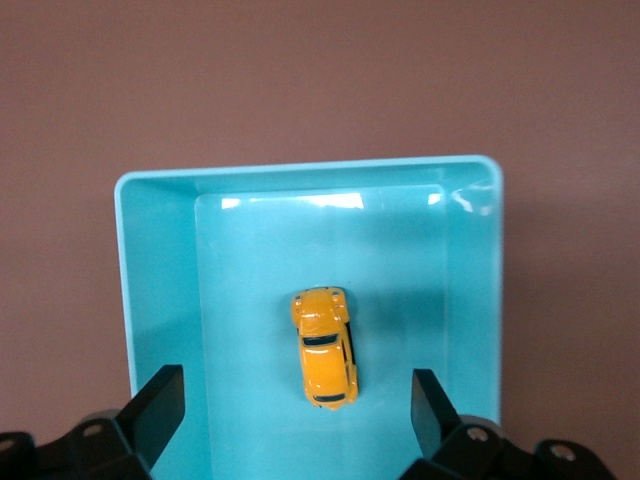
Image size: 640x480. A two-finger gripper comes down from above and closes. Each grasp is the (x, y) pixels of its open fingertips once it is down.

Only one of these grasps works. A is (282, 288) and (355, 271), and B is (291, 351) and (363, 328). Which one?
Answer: B

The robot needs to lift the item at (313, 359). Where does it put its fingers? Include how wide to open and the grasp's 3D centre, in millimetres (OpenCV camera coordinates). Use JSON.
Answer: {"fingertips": [[292, 350], [365, 341]], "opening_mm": 65, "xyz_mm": [4, 90, 340]}

